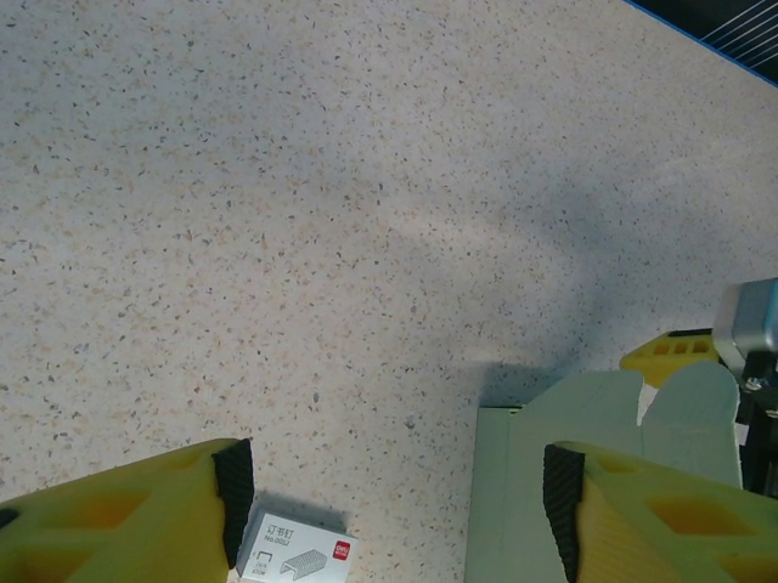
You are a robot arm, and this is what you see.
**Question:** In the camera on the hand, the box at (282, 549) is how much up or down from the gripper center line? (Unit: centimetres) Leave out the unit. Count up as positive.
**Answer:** -15.0

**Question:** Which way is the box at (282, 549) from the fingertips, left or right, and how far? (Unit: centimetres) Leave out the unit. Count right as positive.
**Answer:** -5.6

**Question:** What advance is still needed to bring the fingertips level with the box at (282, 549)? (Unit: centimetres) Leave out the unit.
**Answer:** 8.2

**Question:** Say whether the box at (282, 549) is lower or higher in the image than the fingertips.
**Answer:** lower

